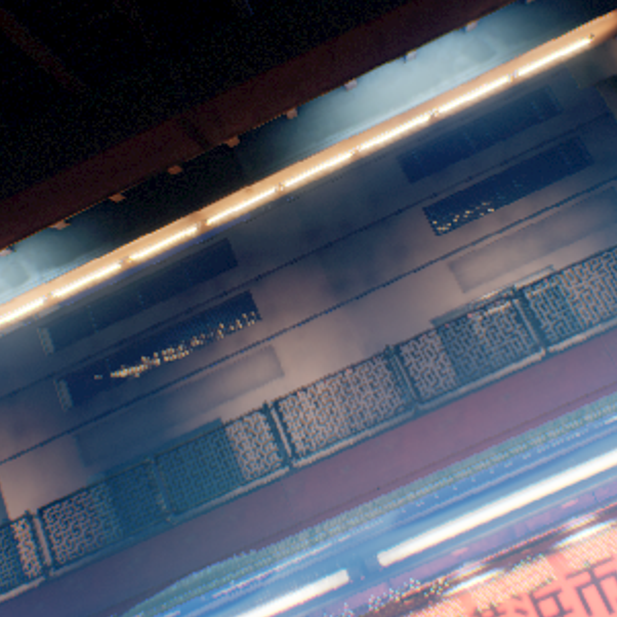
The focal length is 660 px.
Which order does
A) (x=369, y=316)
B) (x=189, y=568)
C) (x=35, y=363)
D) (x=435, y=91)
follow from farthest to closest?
(x=35, y=363)
(x=369, y=316)
(x=435, y=91)
(x=189, y=568)

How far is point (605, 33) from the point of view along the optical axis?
57.9ft

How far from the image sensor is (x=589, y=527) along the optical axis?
11.3 metres

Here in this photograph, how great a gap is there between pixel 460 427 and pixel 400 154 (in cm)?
2361

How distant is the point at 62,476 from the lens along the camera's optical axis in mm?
34344

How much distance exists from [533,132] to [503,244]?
592 cm

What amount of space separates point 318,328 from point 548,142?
48.2 ft

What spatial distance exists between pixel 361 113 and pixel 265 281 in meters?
17.3

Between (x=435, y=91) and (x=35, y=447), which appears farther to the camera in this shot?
(x=35, y=447)

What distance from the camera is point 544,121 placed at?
31996mm

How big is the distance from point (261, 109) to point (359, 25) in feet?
9.04

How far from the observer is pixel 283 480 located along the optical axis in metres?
12.0

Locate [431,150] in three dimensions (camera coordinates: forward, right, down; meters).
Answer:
(33.49, 6.42, -8.42)

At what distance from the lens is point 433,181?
3262 centimetres

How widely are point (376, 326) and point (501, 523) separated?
2782 centimetres

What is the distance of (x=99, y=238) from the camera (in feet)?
58.6

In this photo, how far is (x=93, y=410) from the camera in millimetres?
34363

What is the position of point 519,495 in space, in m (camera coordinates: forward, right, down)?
(4.64, 1.41, 1.20)

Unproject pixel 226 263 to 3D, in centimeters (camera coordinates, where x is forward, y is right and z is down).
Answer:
(3499, -439, -265)

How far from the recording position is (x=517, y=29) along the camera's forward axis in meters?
16.6

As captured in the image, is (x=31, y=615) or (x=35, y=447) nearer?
(x=31, y=615)

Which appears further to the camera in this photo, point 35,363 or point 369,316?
point 35,363

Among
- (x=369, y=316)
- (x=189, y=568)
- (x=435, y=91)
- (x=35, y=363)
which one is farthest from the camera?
(x=35, y=363)
